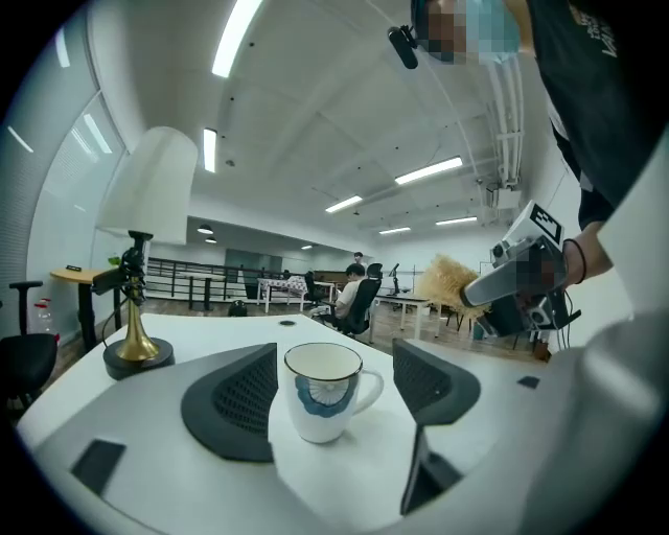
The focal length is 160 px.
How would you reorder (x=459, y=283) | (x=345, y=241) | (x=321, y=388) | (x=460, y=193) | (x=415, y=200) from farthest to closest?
(x=345, y=241)
(x=415, y=200)
(x=460, y=193)
(x=459, y=283)
(x=321, y=388)

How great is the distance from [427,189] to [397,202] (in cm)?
107.6

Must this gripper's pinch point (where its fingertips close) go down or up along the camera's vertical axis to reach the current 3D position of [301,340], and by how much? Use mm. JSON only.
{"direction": "down", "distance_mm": 155}

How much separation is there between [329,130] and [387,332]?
163.16 inches

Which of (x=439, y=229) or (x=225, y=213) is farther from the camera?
(x=439, y=229)

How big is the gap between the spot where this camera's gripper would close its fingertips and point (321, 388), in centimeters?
5.3

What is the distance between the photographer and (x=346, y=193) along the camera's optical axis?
475.8cm

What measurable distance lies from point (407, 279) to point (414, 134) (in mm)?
5143

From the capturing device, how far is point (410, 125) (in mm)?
2205

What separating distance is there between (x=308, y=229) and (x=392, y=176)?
10.348 feet

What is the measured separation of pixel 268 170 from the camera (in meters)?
3.777

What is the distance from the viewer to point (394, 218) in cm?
581.9

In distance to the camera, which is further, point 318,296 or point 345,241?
point 345,241

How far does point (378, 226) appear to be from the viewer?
6.572 m

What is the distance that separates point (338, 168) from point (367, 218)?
9.185ft

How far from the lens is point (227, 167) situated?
11.283ft

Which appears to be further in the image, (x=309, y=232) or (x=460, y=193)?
(x=309, y=232)

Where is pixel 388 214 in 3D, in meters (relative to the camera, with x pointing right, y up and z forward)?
(1.886, 1.901, 5.614)

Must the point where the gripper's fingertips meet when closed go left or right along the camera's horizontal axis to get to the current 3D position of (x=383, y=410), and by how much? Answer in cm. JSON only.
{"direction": "right", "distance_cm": 5.6}

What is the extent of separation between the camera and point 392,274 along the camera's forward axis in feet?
7.948

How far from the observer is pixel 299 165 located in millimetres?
3626

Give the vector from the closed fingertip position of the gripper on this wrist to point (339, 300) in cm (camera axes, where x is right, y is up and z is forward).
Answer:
(0.9, -36.1, 173.3)

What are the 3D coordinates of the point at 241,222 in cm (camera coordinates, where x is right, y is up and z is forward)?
(-269.9, 122.8, 398.6)

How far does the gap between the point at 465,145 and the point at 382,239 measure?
16.458 feet

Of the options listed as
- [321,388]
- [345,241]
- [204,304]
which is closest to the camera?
[321,388]

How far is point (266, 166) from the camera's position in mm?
3616

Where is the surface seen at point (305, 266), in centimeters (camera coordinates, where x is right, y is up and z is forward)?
(-128.7, -6.0, 627.3)
